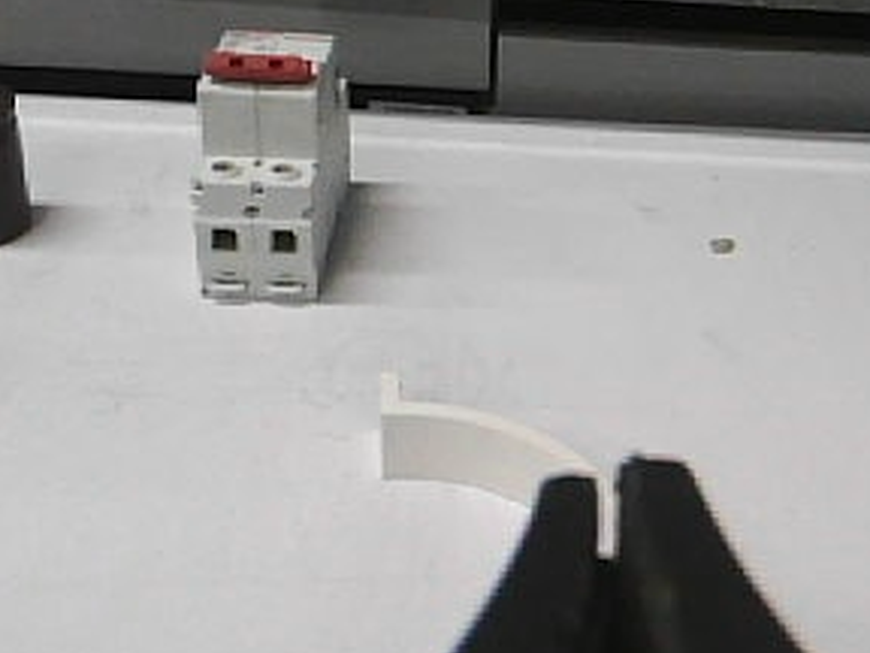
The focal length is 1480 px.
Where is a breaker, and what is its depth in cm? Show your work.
Position in the image: (270, 182)
Opposite edges: (270, 31), (270, 300)
Span in the image = 300 − 31 = 269 px
Actual span ≈ 8.4 cm
Depth = focal length × actual span / span in the image = 1480 × 8.4 / 269 = 46.2 cm
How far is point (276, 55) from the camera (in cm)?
45.6
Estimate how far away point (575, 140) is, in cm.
57.9
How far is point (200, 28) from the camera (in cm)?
57.2
